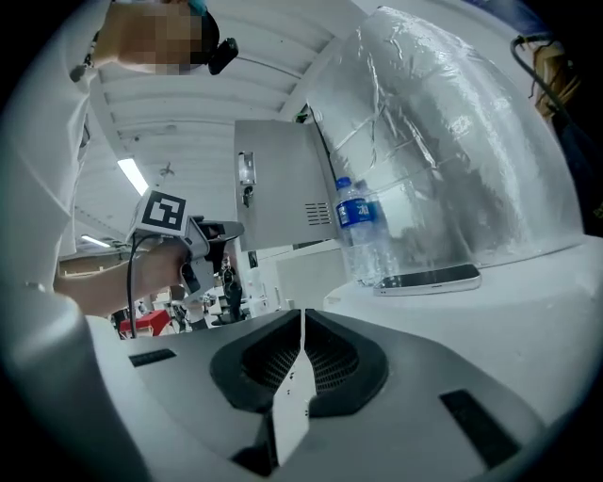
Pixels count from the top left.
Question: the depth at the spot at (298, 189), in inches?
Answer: 14.8 inches.

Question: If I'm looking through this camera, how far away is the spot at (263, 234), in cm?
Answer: About 32.7 centimetres from the camera.

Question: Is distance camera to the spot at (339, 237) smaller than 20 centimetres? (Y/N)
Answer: N

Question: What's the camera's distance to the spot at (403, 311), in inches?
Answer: Around 5.8 inches.

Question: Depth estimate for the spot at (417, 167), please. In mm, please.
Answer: The spot at (417, 167) sits about 188 millimetres away.

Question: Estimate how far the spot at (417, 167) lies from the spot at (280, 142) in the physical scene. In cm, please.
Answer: Somewhere around 36.8 centimetres.

